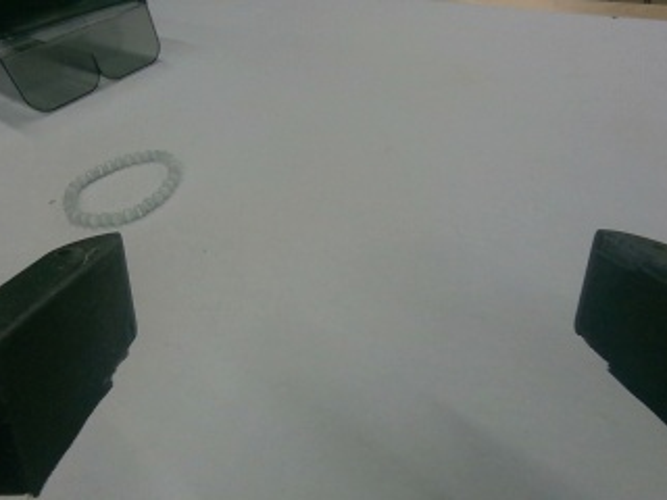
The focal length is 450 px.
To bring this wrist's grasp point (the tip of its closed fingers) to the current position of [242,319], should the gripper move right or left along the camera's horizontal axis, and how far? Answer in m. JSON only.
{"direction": "left", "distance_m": 0.039}

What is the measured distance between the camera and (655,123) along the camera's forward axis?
233 mm

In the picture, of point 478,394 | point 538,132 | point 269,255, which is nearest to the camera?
point 478,394

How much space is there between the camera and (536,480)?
0.117m

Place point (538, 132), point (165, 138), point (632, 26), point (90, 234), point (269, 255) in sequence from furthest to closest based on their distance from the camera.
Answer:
1. point (632, 26)
2. point (165, 138)
3. point (538, 132)
4. point (90, 234)
5. point (269, 255)

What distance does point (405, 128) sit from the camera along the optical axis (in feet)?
0.840

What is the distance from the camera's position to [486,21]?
0.370 meters

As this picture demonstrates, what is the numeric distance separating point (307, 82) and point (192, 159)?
110 mm

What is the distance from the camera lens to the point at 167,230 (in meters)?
0.210

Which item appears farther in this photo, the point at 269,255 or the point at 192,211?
the point at 192,211

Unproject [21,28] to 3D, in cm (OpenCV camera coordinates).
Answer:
(-22.0, -15.7, 31.2)

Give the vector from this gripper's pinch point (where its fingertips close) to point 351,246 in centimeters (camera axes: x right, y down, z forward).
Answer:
(0.1, -0.8, 7.6)

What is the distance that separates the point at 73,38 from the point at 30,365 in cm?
34.3

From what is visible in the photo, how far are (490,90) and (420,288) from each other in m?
0.170

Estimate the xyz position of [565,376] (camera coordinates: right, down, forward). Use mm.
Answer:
(70, 38, 137)

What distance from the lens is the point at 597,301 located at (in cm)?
8.4

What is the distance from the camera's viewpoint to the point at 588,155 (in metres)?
0.218

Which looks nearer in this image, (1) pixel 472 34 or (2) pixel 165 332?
(2) pixel 165 332

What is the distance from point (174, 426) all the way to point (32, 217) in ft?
0.520

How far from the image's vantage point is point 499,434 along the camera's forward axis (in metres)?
0.126

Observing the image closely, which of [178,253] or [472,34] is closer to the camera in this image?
[178,253]

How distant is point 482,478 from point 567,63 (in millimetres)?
277

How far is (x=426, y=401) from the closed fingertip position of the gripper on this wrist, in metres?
0.050

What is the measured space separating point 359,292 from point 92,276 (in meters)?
0.109

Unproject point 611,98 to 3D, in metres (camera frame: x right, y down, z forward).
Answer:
(0.155, -0.084, 0.255)

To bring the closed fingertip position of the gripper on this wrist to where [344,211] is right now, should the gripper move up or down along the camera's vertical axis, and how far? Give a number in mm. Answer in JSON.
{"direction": "up", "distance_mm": 24}

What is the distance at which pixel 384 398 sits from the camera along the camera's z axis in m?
0.137
